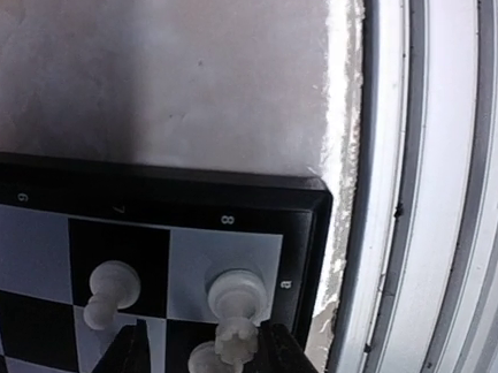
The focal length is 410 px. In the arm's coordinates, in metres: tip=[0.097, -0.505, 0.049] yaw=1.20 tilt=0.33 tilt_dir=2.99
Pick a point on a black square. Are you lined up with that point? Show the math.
Black square: at (37, 326)
Spot straight below the gripper: (206, 302)
Offset right in the image ≈ -0.061 m
Offset up in the image ≈ -0.018 m
Image right, in the arm's axes = (cos(yaw), sin(yaw)) = (cos(1.20), sin(1.20)) = (0.362, 0.932)
Image up, in the arm's axes = (-sin(yaw), cos(yaw)) = (-0.932, 0.362)
Move = offset right · image right + offset up · image up = -0.061 · (0.362, 0.932) + (-0.018) · (-0.932, 0.362) = (-0.005, -0.063) m
Target = tip + move = (0.097, -0.505) + (-0.005, -0.063) = (0.092, -0.568) m
Distance to move = √((-0.005)² + (-0.063)²) = 0.063 m
Lined up (within 0.02 m)? 0.063 ≥ 0.02, so no
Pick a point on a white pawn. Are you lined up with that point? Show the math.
White pawn: at (113, 280)
Spot straight below the gripper: (206, 302)
Offset right in the image ≈ -0.028 m
Offset up in the image ≈ 0.008 m
Image right, in the arm's axes = (cos(yaw), sin(yaw)) = (cos(1.20), sin(1.20)) = (0.362, 0.932)
Image up, in the arm's axes = (-sin(yaw), cos(yaw)) = (-0.932, 0.362)
Move = offset right · image right + offset up · image up = -0.028 · (0.362, 0.932) + 0.008 · (-0.932, 0.362) = (-0.018, -0.023) m
Target = tip + move = (0.097, -0.505) + (-0.018, -0.023) = (0.079, -0.528) m
Distance to move = √((-0.018)² + (-0.023)²) = 0.029 m
Lined up (within 0.02 m)? 0.029 ≥ 0.02, so no
